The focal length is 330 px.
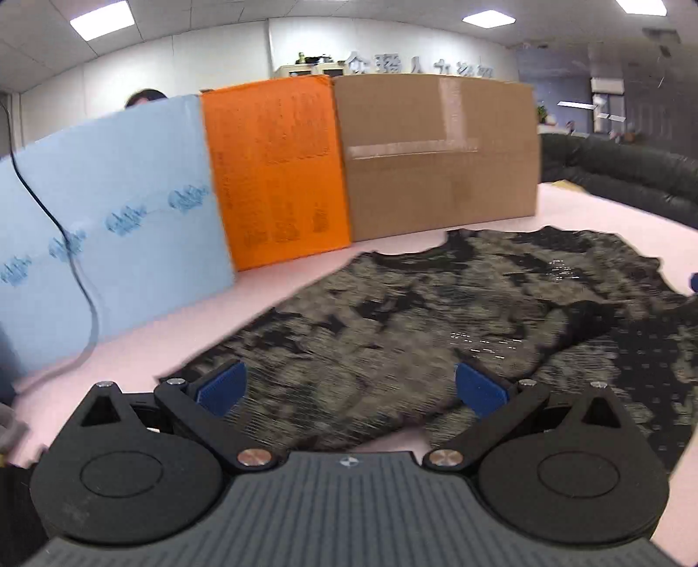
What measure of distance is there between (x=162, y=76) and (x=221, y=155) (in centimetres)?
382.8

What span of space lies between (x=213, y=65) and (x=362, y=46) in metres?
2.04

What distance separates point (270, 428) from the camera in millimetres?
212

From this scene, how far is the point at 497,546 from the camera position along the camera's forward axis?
0.04 m

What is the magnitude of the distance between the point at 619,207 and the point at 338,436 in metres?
0.94

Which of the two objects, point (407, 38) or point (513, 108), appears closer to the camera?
point (513, 108)

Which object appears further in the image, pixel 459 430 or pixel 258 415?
pixel 258 415

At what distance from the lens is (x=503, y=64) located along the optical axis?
466.3cm

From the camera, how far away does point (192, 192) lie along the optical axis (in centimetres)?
36.5

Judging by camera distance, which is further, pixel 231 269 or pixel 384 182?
pixel 384 182

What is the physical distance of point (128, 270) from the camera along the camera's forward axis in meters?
0.34

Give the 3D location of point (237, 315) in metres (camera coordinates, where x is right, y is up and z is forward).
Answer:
(-0.132, -0.037, 0.369)

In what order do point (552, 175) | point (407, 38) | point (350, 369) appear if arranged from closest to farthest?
1. point (350, 369)
2. point (552, 175)
3. point (407, 38)

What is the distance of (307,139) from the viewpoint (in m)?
0.46

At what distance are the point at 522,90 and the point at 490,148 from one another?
16.1 centimetres

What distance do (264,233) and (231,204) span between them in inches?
2.72

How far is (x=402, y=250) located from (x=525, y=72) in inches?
260.95

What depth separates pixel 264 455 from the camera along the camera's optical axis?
61 millimetres

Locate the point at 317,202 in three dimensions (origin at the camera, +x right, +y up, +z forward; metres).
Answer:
(-0.050, 0.129, 0.498)

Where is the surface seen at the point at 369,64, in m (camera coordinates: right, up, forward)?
(0.281, 3.077, 3.807)

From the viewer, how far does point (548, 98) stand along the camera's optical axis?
465.1 cm

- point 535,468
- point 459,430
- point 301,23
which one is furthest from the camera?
point 301,23

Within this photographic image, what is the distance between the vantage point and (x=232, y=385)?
11.9 cm
